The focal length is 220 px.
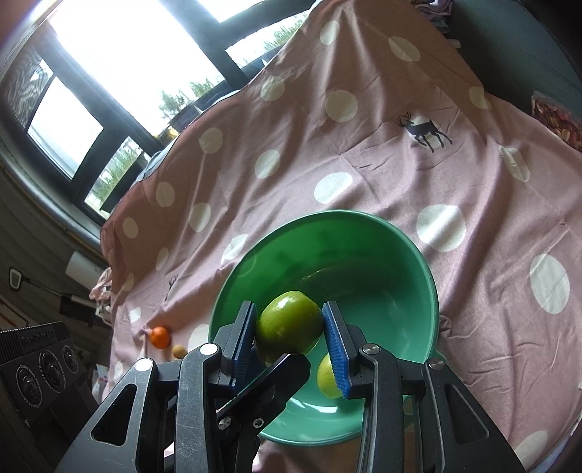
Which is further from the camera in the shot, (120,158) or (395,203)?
(120,158)

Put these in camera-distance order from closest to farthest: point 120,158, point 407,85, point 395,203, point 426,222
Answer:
point 426,222
point 395,203
point 407,85
point 120,158

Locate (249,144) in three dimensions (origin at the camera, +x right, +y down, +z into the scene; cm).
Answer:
(-9.5, -24.2, 47.3)

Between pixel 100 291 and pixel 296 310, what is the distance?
94.8cm

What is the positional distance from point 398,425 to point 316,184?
367mm

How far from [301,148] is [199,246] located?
294 mm

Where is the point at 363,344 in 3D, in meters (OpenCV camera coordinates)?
(0.030, 0.039, 0.082)

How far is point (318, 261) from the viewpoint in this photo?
264mm

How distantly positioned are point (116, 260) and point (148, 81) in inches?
38.50

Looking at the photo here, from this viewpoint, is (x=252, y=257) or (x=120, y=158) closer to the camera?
(x=252, y=257)

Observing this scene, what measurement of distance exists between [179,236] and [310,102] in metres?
0.457

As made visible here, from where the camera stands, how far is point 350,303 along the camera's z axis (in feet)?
0.752

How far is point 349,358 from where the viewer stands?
7.3 cm

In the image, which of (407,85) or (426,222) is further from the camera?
(407,85)

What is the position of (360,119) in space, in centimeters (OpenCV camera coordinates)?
(13.3, -24.7, 35.8)

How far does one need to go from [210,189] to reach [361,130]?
36.0 centimetres

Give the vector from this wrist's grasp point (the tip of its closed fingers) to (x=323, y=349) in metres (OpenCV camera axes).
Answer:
(0.033, 0.067, 0.088)

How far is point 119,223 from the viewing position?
0.586m

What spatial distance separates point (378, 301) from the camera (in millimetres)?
212

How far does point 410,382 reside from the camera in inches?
2.52

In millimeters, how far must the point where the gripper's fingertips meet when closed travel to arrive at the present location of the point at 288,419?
118

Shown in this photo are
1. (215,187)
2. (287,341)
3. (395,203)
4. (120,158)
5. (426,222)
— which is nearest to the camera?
(287,341)

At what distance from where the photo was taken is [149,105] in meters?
0.871

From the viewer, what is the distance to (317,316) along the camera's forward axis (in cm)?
10.7

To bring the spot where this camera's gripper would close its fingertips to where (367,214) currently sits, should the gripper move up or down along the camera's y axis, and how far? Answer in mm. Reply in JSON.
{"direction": "up", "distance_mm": 67}

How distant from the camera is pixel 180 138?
50.3 cm

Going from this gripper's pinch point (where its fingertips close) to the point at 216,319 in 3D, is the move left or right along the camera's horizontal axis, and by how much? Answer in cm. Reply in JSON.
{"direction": "left", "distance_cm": 7.8}
